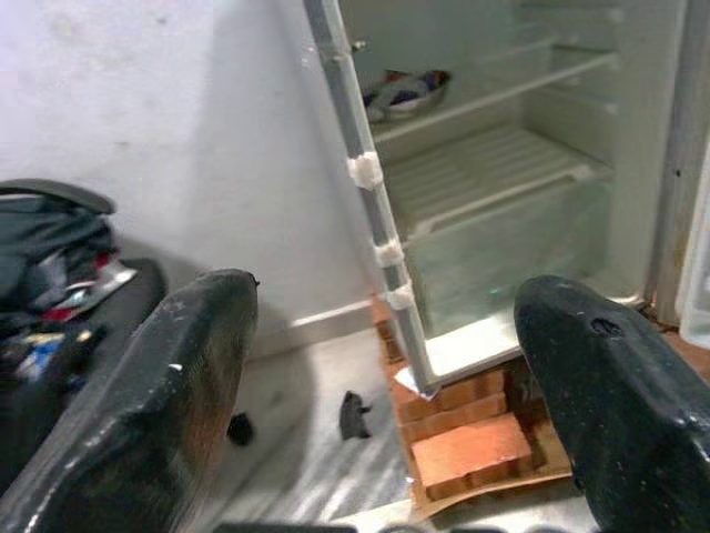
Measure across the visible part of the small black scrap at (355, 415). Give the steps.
Physical size: about 10.6 cm
Endpoints: (354, 438), (356, 394)
Size in the image = sqrt((356 - 354)^2 + (438 - 394)^2) = 44 px
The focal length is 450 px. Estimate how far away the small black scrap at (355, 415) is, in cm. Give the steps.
Depth = focal length * physical size / size in the image = 450 * 10.6 / 44 = 108.4 cm
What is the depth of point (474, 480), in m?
0.807
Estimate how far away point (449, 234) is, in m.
0.725
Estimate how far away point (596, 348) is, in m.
0.070
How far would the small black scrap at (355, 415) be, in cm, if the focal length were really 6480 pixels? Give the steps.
Depth = focal length * physical size / size in the image = 6480 * 10.6 / 44 = 1561.1 cm
